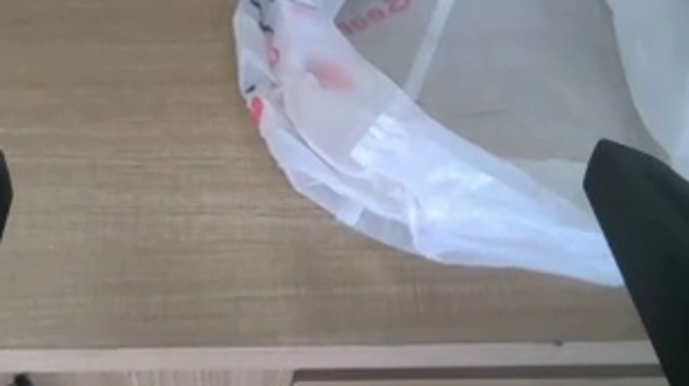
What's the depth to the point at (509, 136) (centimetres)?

43.0 centimetres.

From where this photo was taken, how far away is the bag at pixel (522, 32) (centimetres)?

47.4 centimetres.

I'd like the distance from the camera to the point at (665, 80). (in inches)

16.8 inches.

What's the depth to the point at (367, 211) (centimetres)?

36.8 centimetres.

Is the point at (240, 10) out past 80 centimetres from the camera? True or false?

False.

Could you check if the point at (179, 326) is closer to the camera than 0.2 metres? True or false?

False.

